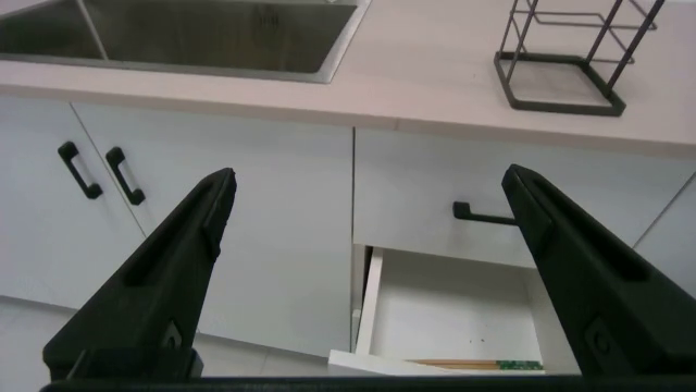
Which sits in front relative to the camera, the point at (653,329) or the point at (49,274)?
the point at (653,329)

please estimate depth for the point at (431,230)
493 mm

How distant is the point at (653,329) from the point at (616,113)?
399 mm

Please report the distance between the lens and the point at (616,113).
374 mm

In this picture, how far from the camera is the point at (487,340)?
607 mm

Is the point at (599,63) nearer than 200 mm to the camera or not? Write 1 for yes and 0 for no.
0

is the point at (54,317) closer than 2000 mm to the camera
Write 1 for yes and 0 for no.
1

